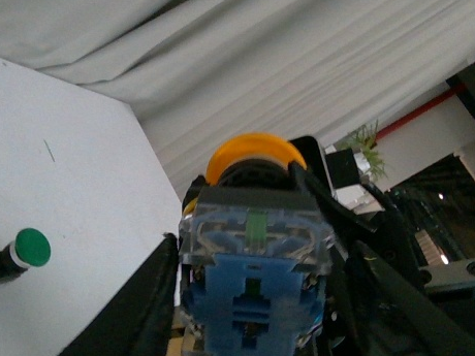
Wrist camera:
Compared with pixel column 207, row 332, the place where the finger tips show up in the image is higher.
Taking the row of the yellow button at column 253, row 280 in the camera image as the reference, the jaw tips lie above it.
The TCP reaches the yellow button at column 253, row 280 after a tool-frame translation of 0.2 centimeters left, 0.1 centimeters down and 1.3 centimeters back.
